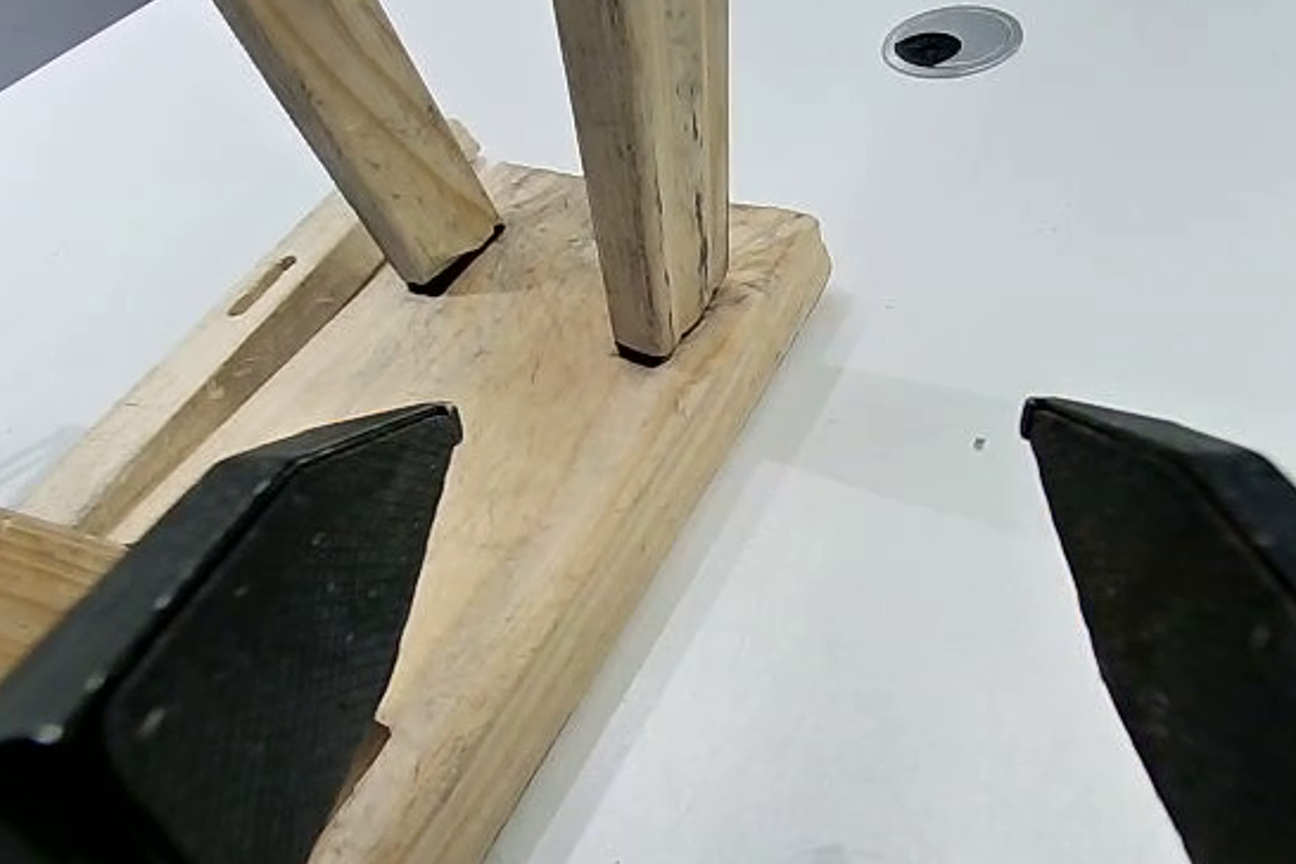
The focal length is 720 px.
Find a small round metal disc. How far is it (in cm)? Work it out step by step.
Pixel: (945, 41)
Edge pixels: (886, 41), (1021, 41)
Size in the image = 1021 - 886 = 135 px
True size ≈ 5.6 cm
Depth = focal length · true size / size in the image = 720 · 5.6 / 135 = 29.9 cm
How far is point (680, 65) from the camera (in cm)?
15.2
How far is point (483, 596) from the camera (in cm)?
16.3
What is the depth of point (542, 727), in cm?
15.8
